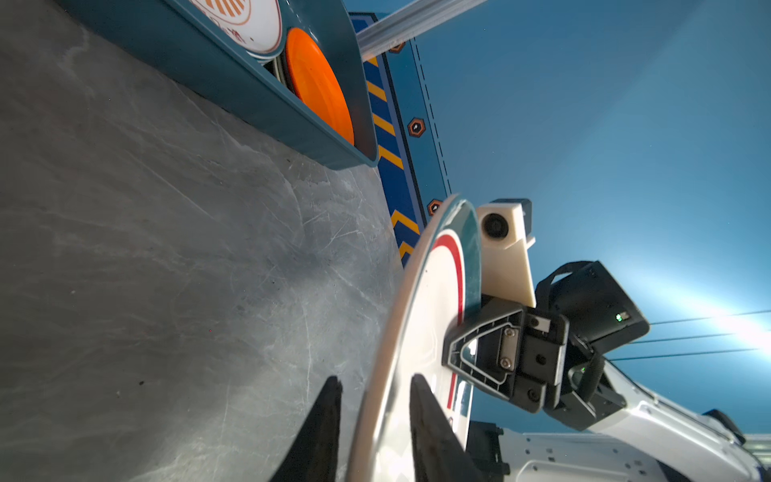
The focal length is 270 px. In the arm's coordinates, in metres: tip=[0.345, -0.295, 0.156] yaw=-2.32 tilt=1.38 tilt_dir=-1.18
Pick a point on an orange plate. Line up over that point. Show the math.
Orange plate: at (314, 81)
Spot straight below the gripper: (126, 413)
Gap right in the image ≈ 0.027 m
Gap up in the image ≈ 0.342 m
Image right, in the arm's axes = (cos(yaw), sin(yaw)) = (cos(-2.32), sin(-2.32)) = (-0.681, -0.732)
Image up, in the arm's axes = (-sin(yaw), cos(yaw)) = (0.732, -0.681)
Move = gap right × image right + gap up × image up = 0.027 × (-0.681, -0.732) + 0.342 × (0.732, -0.681) = (0.232, -0.253) m
Goal = tip + move = (0.345, -0.295) + (0.232, -0.253) = (0.577, -0.548) m
Length of the move = √(0.232² + (-0.253)²) = 0.343 m
Lined up before moving (within 0.02 m)? 0.343 ≥ 0.02, so no
